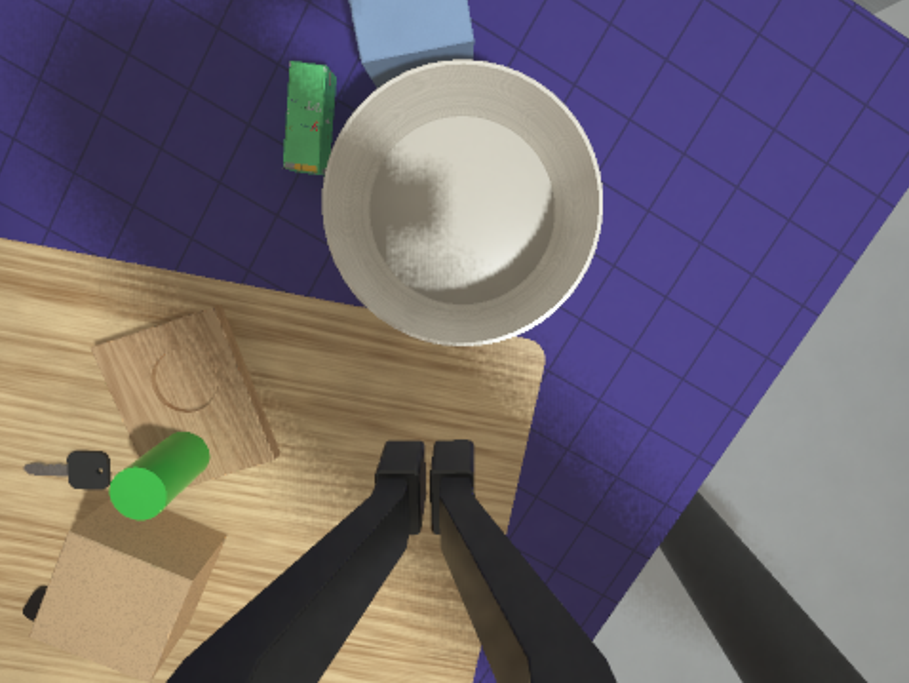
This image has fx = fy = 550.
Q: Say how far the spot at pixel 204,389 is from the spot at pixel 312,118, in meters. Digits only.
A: 0.17
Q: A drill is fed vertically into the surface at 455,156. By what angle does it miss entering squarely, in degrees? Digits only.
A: 0
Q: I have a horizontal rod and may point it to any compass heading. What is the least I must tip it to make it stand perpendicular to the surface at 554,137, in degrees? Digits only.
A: 4
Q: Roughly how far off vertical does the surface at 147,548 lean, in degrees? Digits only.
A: 0
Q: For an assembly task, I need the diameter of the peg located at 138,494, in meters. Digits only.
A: 0.03
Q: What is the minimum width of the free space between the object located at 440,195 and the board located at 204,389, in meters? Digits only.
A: 0.10
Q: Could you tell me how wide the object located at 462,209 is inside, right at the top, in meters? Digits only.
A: 0.11
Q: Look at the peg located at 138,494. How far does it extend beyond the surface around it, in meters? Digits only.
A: 0.05
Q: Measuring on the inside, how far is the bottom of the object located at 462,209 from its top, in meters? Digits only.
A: 0.08
